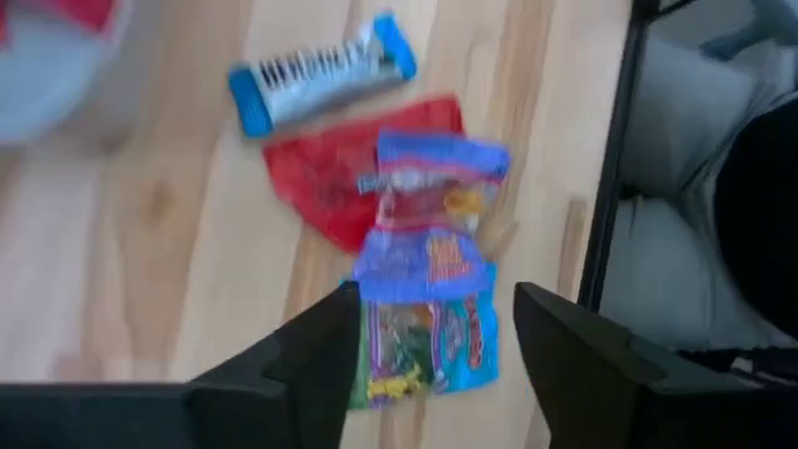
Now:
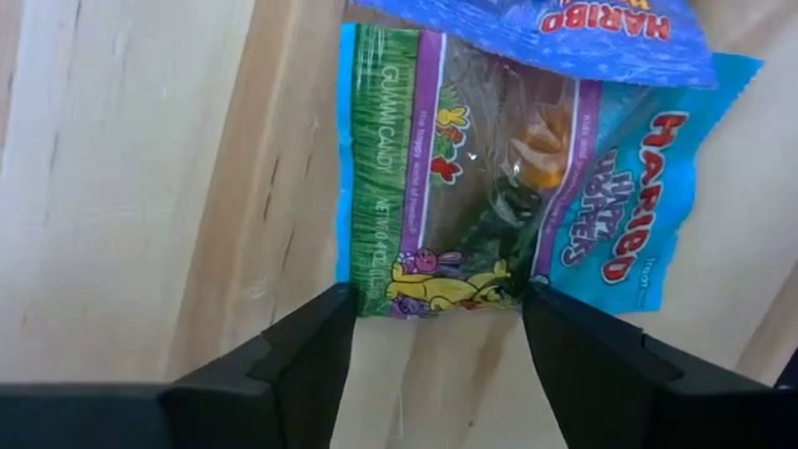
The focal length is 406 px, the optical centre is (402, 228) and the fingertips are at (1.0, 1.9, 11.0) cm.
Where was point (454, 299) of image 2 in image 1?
[399, 390]
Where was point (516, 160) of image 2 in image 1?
[413, 323]
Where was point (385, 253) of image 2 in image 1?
[363, 375]
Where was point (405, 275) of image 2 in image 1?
[374, 382]
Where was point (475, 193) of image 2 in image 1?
[399, 335]
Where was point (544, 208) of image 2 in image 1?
[430, 338]
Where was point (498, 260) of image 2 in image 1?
[416, 365]
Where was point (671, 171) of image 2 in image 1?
[480, 315]
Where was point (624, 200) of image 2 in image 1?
[463, 331]
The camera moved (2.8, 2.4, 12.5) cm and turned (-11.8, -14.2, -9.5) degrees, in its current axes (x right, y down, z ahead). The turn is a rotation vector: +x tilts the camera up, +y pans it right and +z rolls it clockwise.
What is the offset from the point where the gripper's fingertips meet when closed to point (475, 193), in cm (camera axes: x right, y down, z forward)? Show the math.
In image 1: (399, 335)
Lens distortion: small
With the camera's turn undone = (399, 335) rotated by (11.8, 14.2, 9.5) degrees = (489, 257)
Parallax in y = 257 − 193 = 64 px
Pixels from centre = 257 − 228 = 29 px
Depth = (focal length × move down − pixels from centre × move ahead) / parallax = (406 × 2.4 − 29 × 12.5) / 64 = (974.4 − 362.5) / 64 = 611.9 / 64 = 9.6 cm
Right of the camera = (x − centre x) × depth / focal length = (475 − 402) × 9.6 / 406 = 1.7 cm
Down from the camera = (y − centre y) × depth / focal length = (193 − 228) × 9.6 / 406 = -0.8 cm
From the fingertips = (right, down, depth) − fingertips = (1.7, -0.8, 9.6) − (1.0, 1.9, 11.0) = (0.7, -2.7, -1.4) cm
Is that point where the fingertips would close? no
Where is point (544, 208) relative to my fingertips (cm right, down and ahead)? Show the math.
In image 1: (430, 338)
Lens distortion: small
With the camera's turn undone = (430, 338) rotated by (11.8, 14.2, 9.5) degrees = (520, 266)
Parallax in y = 266 − 208 = 58 px
Pixels from centre = 266 − 228 = 38 px
Depth = (focal length × move down − pixels from centre × move ahead) / parallax = (406 × 2.4 − 38 × 12.5) / 58 = (974.4 − 475) / 58 = 499.4 / 58 = 8.6 cm
Right of the camera = (x − centre x) × depth / focal length = (544 − 402) × 8.6 / 406 = 3.0 cm
Down from the camera = (y − centre y) × depth / focal length = (208 − 228) × 8.6 / 406 = -0.4 cm
From the fingertips = (right, down, depth) − fingertips = (3.0, -0.4, 8.6) − (1.0, 1.9, 11.0) = (2.0, -2.3, -2.4) cm
Is that point where the fingertips would close? no
